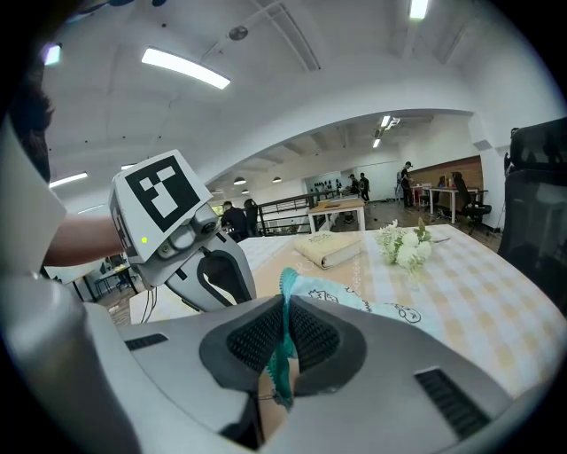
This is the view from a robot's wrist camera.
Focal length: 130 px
Operator: How far away does the point at (x=163, y=233) sit from the point where this was shot (centimeters)?
Robot: 8.3 centimetres
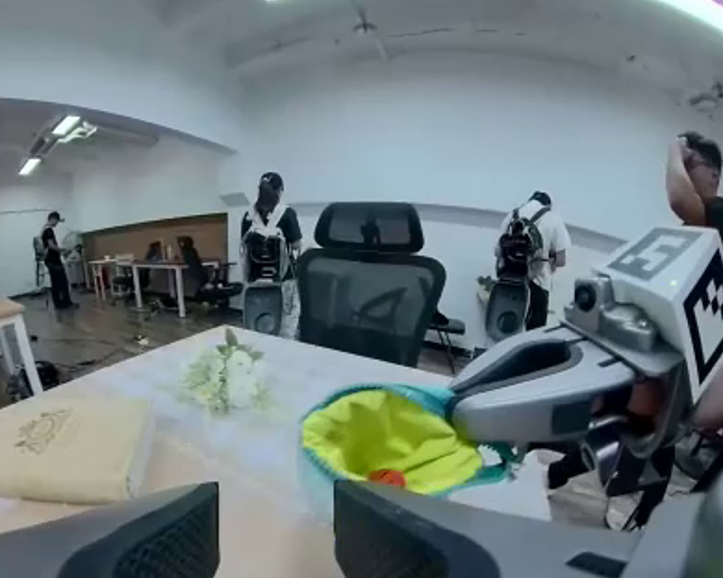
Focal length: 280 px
Operator: How far away does the point at (x=338, y=149) sit from the point where this was shot (centimeters)?
Robot: 325.8 centimetres
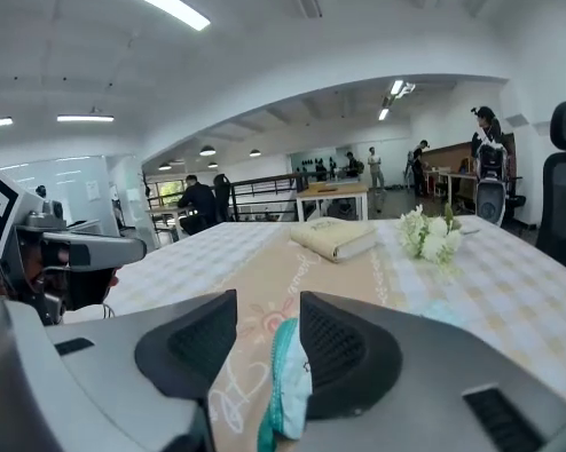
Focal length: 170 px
Operator: How far away does the point at (x=303, y=197) sit from the point where this was shot (centimeters)?
Robot: 194.6 centimetres
